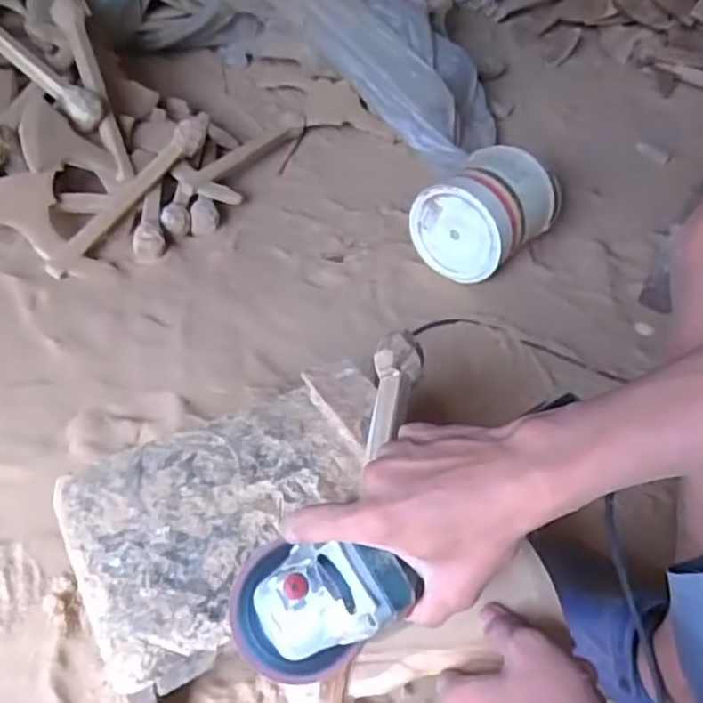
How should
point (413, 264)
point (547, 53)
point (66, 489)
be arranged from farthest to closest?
point (547, 53) → point (413, 264) → point (66, 489)

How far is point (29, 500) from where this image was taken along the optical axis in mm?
744

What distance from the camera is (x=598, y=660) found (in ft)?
2.076

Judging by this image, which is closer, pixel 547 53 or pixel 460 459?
pixel 460 459

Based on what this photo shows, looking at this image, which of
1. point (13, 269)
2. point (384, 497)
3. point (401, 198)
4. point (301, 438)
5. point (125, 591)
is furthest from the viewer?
point (401, 198)

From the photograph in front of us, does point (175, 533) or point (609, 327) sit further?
point (609, 327)

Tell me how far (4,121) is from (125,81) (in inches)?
11.03

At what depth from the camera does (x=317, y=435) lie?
667mm

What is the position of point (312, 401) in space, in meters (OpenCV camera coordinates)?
(-0.040, 0.052, 0.700)

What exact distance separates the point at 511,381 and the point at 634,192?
0.681 metres

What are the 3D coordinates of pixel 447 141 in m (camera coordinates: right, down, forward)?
(0.191, -0.418, 1.343)

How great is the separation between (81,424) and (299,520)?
0.534 meters

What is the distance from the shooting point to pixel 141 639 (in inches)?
19.71

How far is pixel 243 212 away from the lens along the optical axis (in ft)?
4.032

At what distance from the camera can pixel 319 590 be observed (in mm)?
399

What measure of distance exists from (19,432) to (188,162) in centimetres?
59.2

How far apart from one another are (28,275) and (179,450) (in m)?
0.545

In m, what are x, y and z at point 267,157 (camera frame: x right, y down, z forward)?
(-0.166, -0.383, 1.333)

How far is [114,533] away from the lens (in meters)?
0.564

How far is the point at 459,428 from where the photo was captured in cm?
41.1

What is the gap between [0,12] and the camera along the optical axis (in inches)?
43.51

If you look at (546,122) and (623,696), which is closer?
(623,696)

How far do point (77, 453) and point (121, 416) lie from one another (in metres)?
0.073
